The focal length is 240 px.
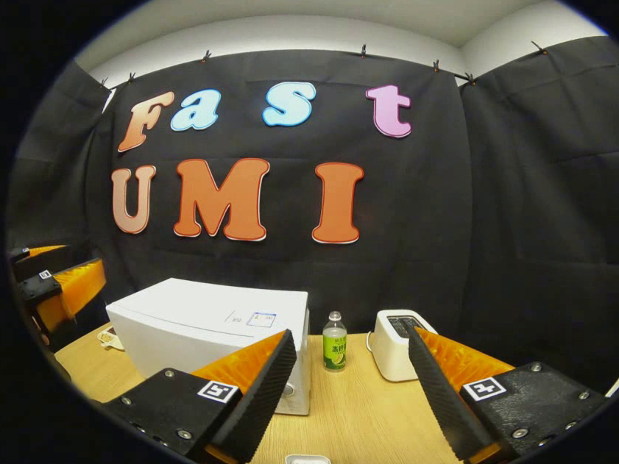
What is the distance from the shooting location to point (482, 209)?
2.288ft

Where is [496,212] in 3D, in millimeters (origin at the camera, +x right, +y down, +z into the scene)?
(651, -75, 631)

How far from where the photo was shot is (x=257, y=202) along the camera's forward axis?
2.476 feet

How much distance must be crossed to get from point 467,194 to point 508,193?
0.19 m

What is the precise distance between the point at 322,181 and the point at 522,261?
2.416ft

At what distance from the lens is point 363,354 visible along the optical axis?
0.59 m

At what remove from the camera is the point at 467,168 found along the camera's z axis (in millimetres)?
743

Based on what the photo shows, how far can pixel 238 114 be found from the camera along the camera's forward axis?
74.1 cm

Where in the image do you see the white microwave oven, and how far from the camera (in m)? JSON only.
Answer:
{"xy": [201, 325], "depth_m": 0.347}

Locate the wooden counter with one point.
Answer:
[363, 413]

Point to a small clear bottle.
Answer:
[334, 343]

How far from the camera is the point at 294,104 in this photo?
0.74m

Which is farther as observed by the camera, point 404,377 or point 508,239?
point 508,239

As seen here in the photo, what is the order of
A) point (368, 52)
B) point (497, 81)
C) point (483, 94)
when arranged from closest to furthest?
point (497, 81)
point (483, 94)
point (368, 52)

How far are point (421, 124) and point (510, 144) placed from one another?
0.36 meters

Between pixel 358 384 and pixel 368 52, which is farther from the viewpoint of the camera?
pixel 368 52

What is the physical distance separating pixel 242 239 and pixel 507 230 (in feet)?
2.96

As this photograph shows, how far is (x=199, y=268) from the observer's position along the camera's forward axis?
2.534ft

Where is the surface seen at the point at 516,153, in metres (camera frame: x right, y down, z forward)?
(0.696, -0.314, 0.526)

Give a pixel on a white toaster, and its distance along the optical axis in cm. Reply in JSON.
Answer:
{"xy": [396, 343], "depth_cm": 41.9}

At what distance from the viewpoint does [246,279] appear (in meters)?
0.77
